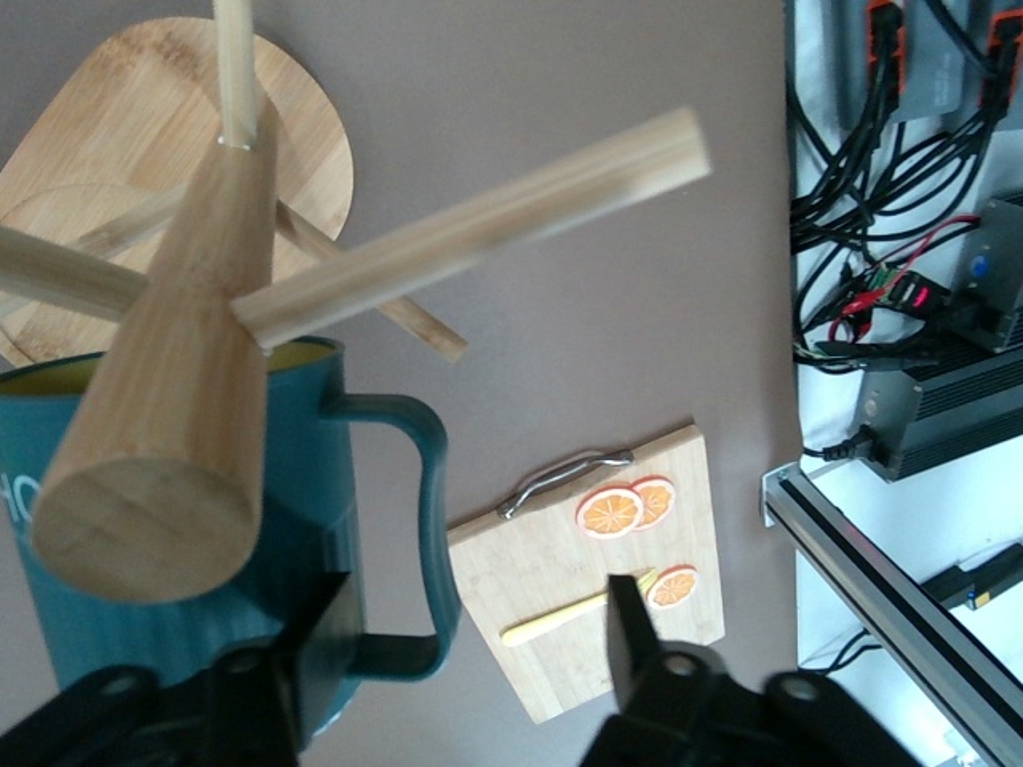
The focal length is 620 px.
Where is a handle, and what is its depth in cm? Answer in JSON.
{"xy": [386, 655], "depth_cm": 16.4}
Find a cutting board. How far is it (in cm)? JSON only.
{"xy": [528, 566], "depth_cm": 53.0}
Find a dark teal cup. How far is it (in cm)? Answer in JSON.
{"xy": [310, 526], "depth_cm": 14.2}
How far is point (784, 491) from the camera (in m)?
0.58
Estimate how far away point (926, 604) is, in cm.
47.0
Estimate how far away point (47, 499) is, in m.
0.07
